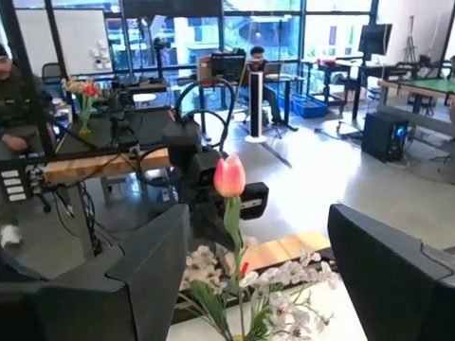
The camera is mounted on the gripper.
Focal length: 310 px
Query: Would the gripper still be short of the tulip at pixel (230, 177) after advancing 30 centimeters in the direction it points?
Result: No.
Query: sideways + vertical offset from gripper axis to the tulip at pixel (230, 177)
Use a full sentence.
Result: The alignment correction needed for the tulip at pixel (230, 177) in gripper coordinates is 0.02 meters to the left and 0.08 meters down.
